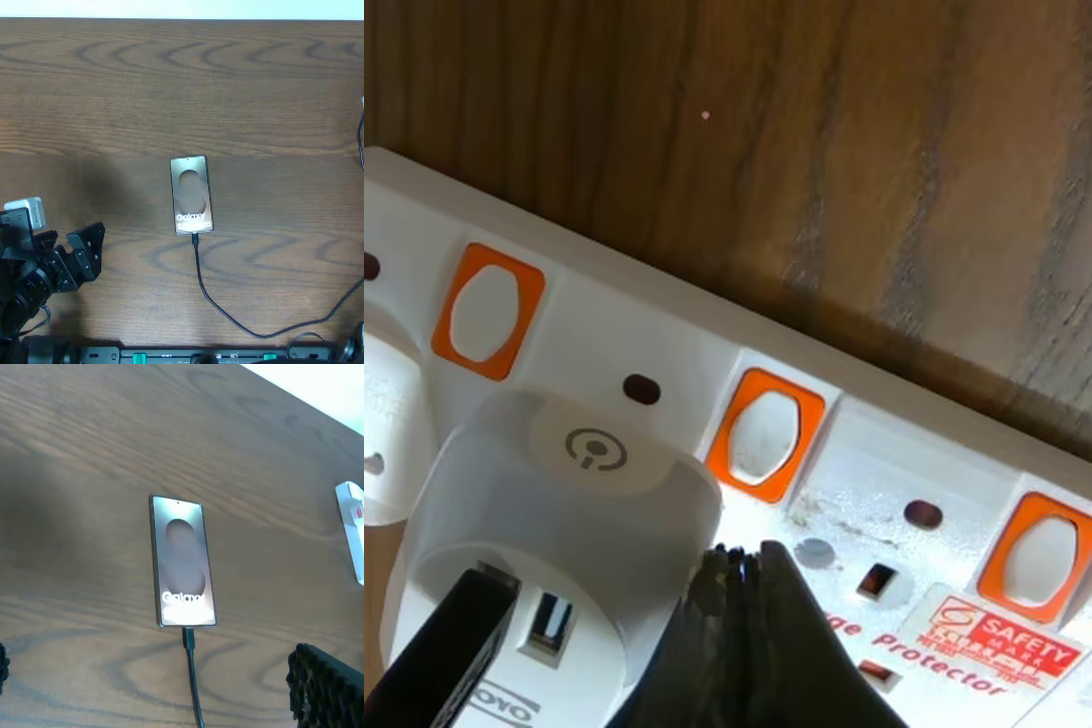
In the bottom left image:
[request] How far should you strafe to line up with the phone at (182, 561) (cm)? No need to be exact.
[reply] Looks like 4 cm right.
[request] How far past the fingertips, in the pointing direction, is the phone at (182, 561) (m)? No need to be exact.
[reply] 0.28 m.
